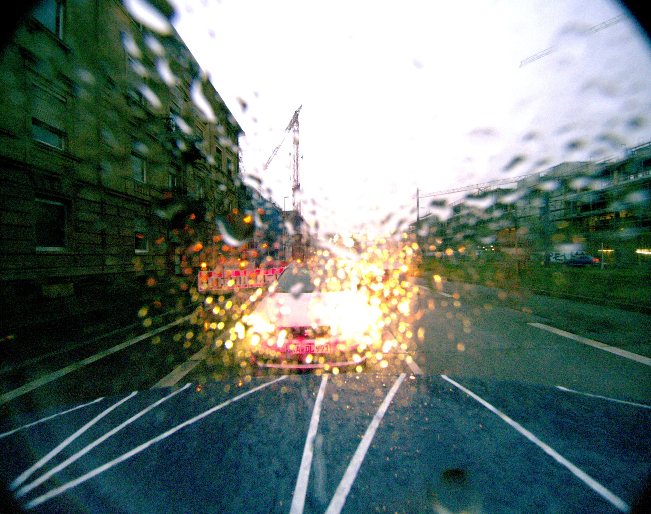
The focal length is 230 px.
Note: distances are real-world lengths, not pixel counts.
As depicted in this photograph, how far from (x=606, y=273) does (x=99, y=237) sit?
31.8 metres

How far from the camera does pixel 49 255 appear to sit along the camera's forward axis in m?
7.96

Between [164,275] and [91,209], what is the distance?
15.5 ft

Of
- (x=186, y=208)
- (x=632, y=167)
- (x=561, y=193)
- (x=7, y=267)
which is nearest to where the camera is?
(x=7, y=267)

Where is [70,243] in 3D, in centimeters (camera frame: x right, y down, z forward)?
(-949, -61, 846)

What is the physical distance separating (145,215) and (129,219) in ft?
3.41

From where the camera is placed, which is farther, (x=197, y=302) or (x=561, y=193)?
(x=561, y=193)

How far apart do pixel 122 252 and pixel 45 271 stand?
2.83 meters

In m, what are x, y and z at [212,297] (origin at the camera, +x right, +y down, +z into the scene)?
(-5.12, 1.68, 10.26)

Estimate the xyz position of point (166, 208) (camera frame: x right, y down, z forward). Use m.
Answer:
(-8.92, -2.84, 12.70)

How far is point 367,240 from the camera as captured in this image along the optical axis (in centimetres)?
6747

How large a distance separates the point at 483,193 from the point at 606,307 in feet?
251

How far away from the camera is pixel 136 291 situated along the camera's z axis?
10.6 meters

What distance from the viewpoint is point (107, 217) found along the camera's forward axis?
9.69 m

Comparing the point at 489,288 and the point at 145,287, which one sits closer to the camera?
the point at 489,288

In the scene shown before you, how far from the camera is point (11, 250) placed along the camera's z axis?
681 centimetres

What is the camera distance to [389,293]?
10.1m

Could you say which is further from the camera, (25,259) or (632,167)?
(632,167)

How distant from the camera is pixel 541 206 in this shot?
4988cm

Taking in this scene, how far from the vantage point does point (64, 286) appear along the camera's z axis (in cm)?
816

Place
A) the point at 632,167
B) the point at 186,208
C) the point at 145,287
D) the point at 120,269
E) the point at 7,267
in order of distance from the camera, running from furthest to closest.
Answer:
the point at 632,167 > the point at 186,208 > the point at 145,287 > the point at 120,269 > the point at 7,267

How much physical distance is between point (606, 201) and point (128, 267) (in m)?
69.6

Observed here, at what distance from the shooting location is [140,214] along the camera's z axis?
11395mm
